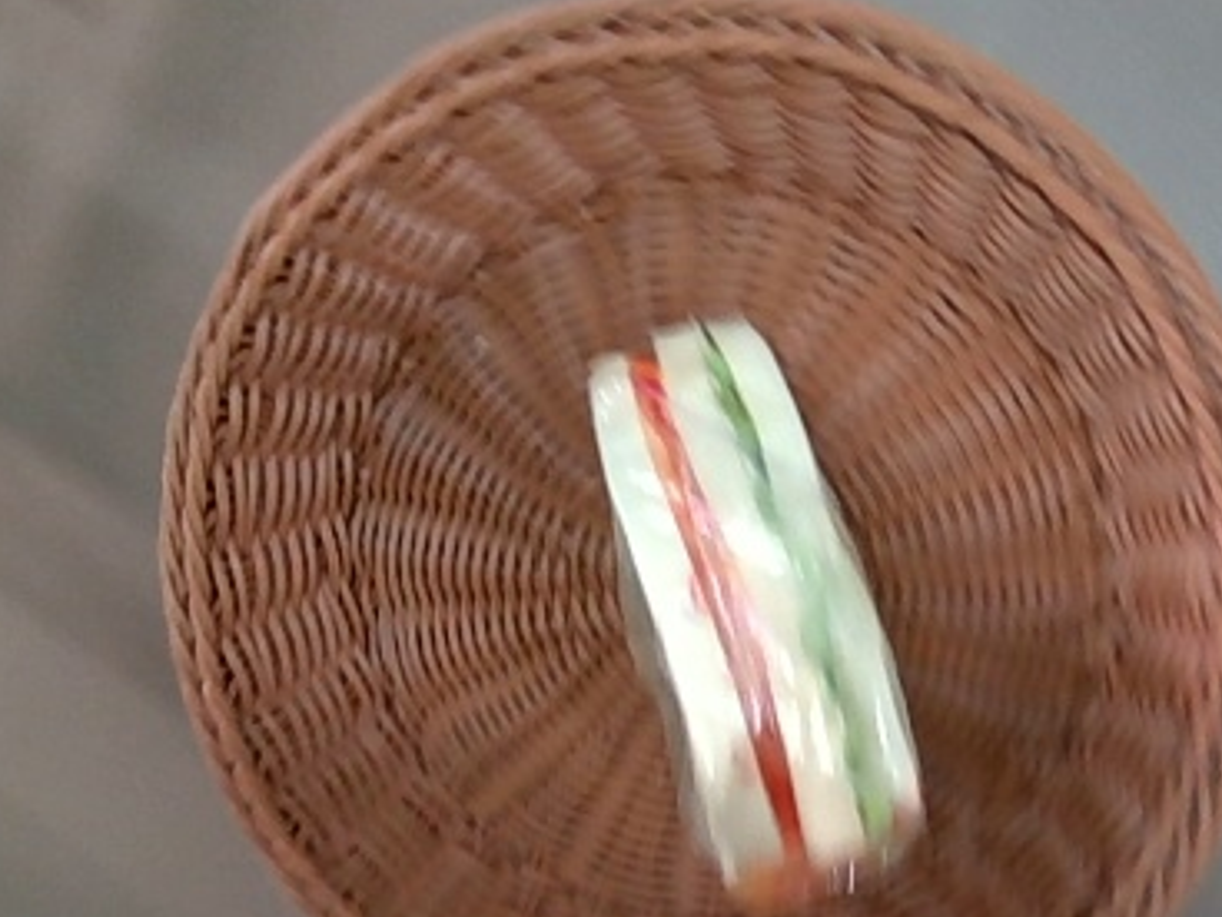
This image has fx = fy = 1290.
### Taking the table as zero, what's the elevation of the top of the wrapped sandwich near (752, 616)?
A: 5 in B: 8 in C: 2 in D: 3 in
A

